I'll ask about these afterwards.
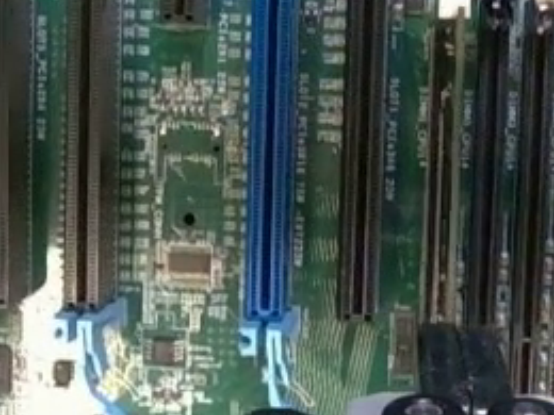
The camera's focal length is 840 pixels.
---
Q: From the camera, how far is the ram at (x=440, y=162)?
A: about 0.184 m
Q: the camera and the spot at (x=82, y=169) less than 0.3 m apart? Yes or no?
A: yes
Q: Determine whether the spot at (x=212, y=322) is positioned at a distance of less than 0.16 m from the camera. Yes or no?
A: no
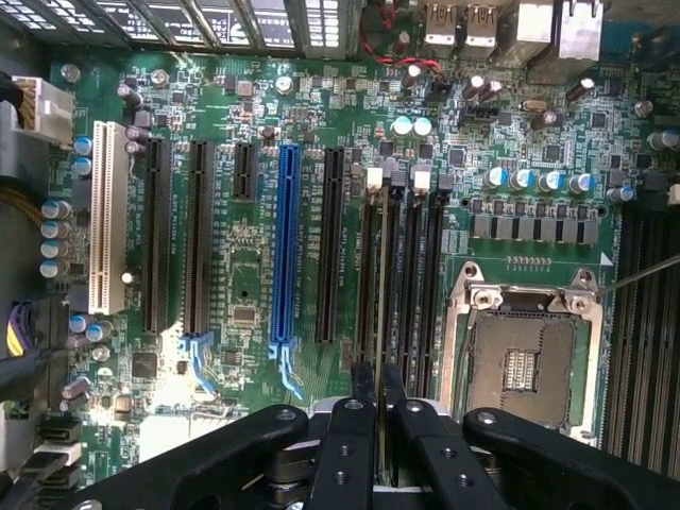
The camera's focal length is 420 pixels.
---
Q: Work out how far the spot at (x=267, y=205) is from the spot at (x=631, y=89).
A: about 0.180 m
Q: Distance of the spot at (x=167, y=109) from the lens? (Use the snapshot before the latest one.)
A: about 0.192 m
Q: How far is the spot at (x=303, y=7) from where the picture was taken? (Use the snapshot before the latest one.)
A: about 0.185 m
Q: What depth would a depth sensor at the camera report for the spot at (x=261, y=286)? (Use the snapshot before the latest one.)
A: about 0.188 m
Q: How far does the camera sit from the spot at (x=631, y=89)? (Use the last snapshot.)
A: about 0.195 m
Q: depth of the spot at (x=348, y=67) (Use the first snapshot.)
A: about 0.183 m
